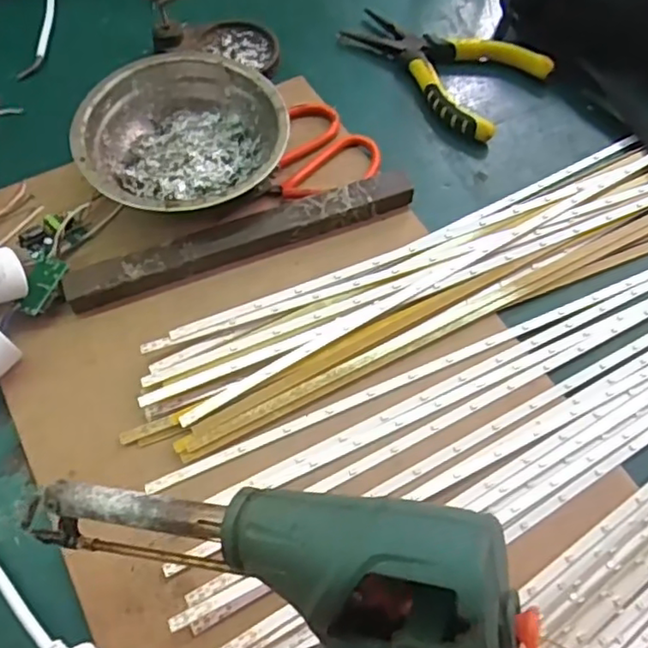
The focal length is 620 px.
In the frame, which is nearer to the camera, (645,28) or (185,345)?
(185,345)

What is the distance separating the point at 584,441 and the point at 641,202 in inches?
6.58

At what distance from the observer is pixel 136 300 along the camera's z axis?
364 mm

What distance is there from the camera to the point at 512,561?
30.1cm

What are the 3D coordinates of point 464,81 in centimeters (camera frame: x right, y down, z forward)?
(10.3, -17.9, 45.7)

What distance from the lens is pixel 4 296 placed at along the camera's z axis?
330 millimetres

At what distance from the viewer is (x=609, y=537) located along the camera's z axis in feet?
1.001

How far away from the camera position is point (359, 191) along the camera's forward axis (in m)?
0.386

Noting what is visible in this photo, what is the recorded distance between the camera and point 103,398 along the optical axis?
33.5cm

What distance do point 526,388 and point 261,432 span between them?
14.8 centimetres

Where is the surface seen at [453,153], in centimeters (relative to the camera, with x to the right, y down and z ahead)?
(8.9, -11.6, 42.4)

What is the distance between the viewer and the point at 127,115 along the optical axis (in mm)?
406

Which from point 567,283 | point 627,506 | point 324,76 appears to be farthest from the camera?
point 324,76

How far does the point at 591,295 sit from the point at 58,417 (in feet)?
1.019

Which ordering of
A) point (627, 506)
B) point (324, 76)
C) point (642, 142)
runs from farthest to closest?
point (324, 76)
point (642, 142)
point (627, 506)

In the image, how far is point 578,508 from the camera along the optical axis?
31.5 centimetres

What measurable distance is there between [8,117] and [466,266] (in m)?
0.328

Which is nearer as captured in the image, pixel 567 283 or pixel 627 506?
pixel 627 506

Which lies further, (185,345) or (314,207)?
(314,207)

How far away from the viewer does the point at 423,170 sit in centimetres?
42.0

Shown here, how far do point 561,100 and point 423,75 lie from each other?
0.333ft

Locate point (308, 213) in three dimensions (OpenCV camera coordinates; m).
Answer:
(-0.010, -0.067, 0.376)

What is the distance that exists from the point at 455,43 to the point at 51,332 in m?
0.346
